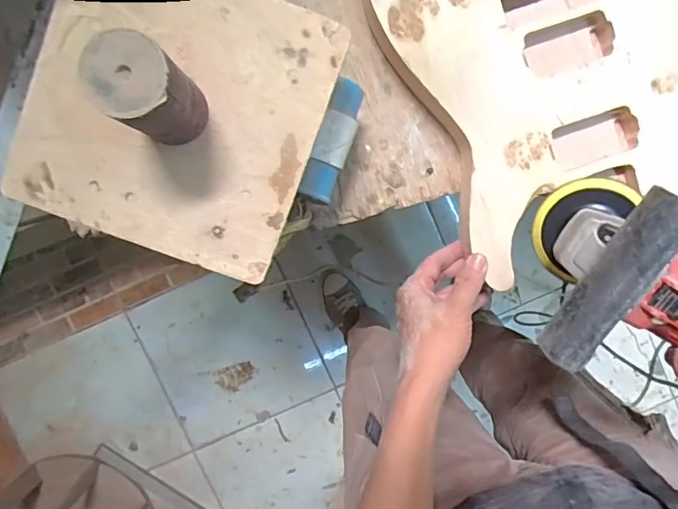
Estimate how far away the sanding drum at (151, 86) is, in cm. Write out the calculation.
Edges: (91, 38), (193, 140)
Actual size ≈ 8.9 cm
Apparent size = √((193 − 91)² + (140 − 38)²) = 144 px
Focal length ≈ 480 px
Depth = focal length × actual size ÷ apparent size = 480 × 8.9 ÷ 144 = 29.7 cm
